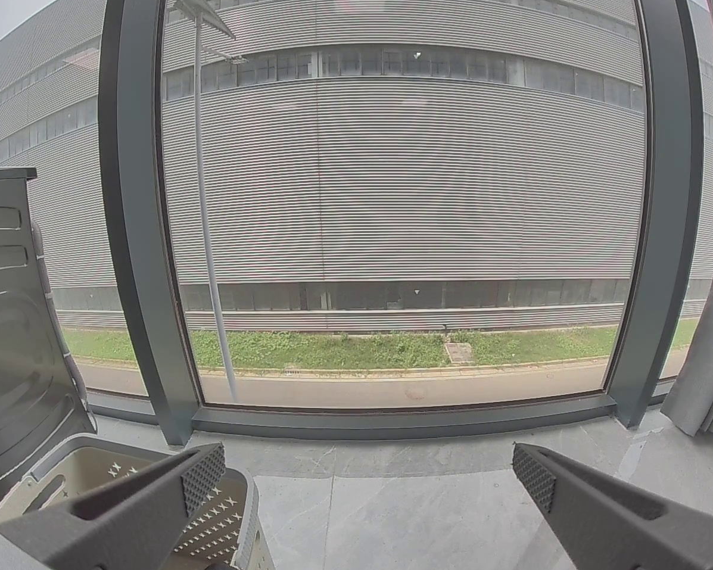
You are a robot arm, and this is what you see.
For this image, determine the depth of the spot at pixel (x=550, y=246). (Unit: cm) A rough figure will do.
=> 78 centimeters
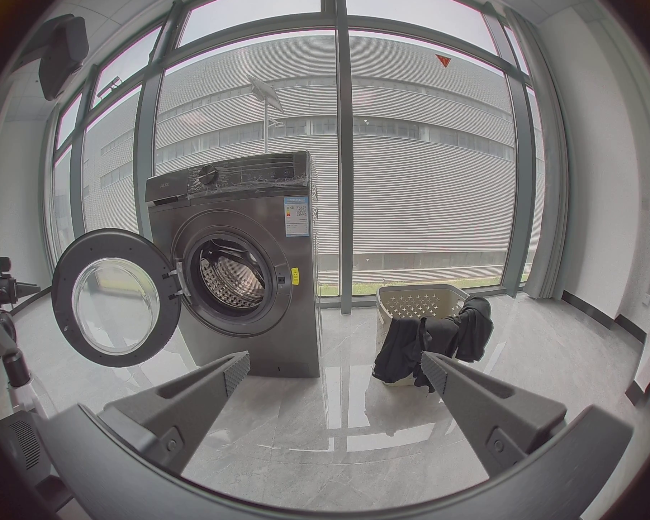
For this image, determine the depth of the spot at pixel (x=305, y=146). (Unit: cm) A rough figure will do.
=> 102 centimeters
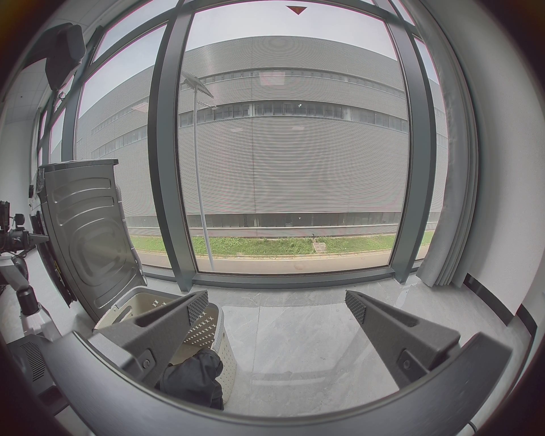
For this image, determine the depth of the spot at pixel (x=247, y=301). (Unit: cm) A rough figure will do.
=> 78 centimeters
